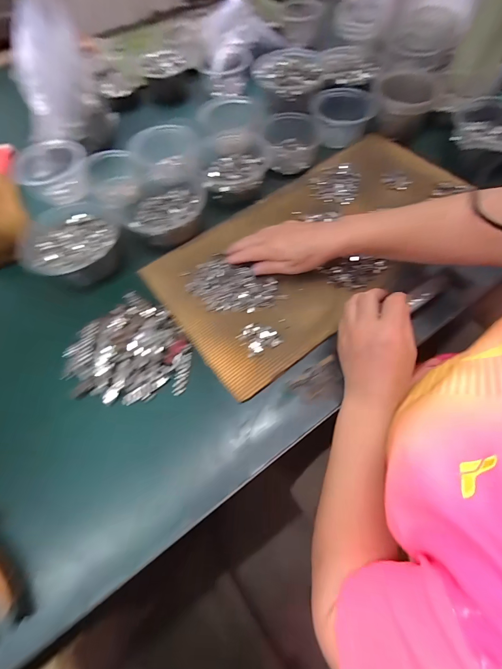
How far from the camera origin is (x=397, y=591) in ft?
0.650

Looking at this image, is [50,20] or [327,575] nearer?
[327,575]

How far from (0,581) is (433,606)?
1.221 feet

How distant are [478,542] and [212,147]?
2.102 feet

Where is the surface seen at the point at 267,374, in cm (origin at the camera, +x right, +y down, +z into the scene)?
(2.1, 5.1, 37.1)

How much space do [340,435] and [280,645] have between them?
80.7 centimetres

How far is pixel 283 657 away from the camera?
2.394ft

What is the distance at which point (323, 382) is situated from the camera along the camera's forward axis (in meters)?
0.367

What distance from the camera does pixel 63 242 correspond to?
44.1cm

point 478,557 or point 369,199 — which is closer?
point 478,557

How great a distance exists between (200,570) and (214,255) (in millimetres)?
861

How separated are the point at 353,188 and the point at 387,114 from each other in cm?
14.8

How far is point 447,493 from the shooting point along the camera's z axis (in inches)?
7.82

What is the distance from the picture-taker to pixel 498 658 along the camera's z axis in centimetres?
13.6

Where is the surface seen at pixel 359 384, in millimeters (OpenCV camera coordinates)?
(115, 52, 308)

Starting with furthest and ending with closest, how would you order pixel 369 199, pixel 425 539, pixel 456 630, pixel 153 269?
pixel 369 199 → pixel 153 269 → pixel 425 539 → pixel 456 630

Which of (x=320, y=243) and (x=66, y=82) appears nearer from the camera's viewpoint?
(x=320, y=243)

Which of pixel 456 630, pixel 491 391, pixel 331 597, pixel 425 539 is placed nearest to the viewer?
pixel 456 630

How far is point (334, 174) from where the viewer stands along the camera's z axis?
0.519 metres

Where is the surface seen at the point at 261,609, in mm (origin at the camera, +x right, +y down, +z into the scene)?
(27, 738, 785)

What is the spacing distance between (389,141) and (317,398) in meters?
0.518

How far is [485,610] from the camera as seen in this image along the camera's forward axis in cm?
15.0

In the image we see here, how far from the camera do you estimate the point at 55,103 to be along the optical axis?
547 millimetres
